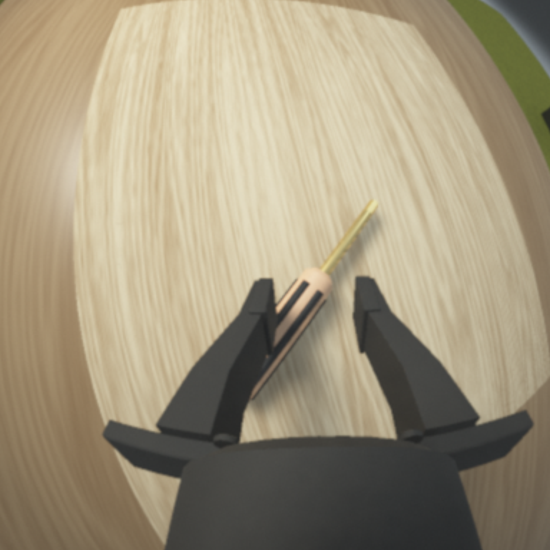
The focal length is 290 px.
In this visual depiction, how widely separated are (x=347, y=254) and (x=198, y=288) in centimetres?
8.6

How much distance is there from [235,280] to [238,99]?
12.3 centimetres

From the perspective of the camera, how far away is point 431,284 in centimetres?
17.0

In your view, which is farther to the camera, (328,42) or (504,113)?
(504,113)

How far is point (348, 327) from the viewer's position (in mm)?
156

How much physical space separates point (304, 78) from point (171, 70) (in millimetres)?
103

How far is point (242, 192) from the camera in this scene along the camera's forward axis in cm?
16.0

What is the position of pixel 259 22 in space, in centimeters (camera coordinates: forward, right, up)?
(19.0, -2.5, 22.7)

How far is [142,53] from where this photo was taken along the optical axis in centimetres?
16.5

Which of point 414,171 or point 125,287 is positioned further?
point 414,171

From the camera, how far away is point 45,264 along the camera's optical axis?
0.134m

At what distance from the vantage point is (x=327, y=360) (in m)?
0.151

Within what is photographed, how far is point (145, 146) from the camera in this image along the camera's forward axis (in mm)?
155

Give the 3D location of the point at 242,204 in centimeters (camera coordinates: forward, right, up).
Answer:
(15.9, -1.9, 4.0)

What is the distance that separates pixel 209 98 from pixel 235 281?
0.126 metres

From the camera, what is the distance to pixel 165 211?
0.151 m

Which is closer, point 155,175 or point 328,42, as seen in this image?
point 155,175
